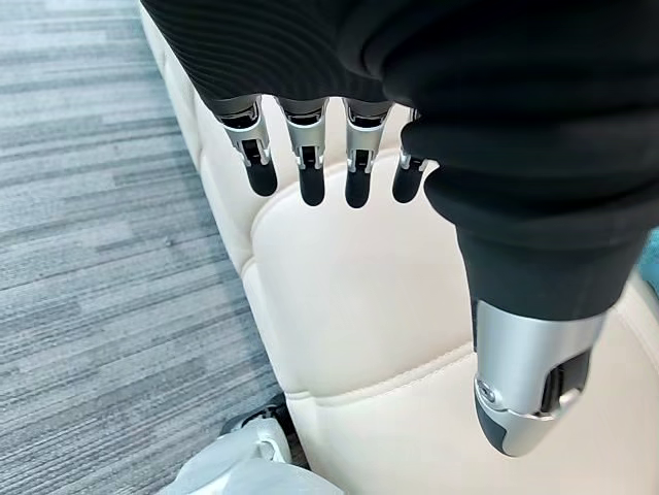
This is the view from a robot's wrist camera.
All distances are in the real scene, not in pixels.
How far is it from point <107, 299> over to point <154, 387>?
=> 0.168 metres
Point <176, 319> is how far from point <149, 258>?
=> 0.123 metres
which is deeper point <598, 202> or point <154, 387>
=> point <154, 387>
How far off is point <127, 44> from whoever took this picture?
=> 0.728 metres
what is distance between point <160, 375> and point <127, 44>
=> 0.733 metres
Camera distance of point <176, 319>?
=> 0.566 metres
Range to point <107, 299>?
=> 0.546 metres
